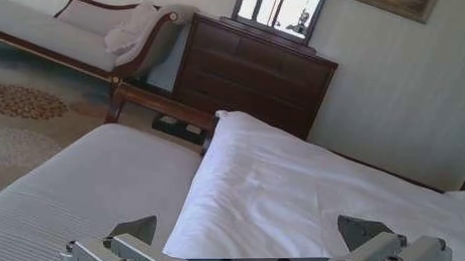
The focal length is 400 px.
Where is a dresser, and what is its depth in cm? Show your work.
Pixel: (237, 67)
Opposite edges: (183, 54), (322, 100)
Size in the image = sqrt((322 - 183)^2 + (100 - 54)^2) = 146 px
True size: about 114.6 cm
Distance from the camera = focal length * true size / size in the image = 400 * 114.6 / 146 = 314.0 cm
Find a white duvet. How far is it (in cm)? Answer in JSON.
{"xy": [268, 195], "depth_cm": 109.4}
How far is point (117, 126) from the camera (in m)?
1.64
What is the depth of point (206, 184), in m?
1.12
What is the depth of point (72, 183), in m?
1.14
